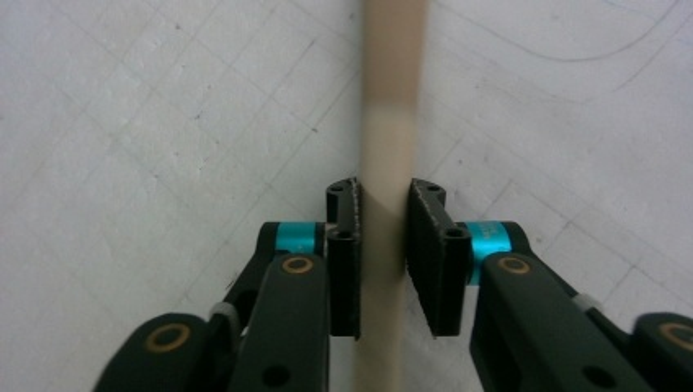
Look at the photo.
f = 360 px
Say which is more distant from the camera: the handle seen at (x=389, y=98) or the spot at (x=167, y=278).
The spot at (x=167, y=278), it's more distant.

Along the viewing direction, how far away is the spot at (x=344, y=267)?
Roughly 7.1 cm from the viewpoint.

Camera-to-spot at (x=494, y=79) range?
10.6 cm from the camera.

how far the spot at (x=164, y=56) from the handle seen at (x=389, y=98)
Best guess: 8.7 cm.

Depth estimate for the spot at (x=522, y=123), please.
That's 10.4 cm.

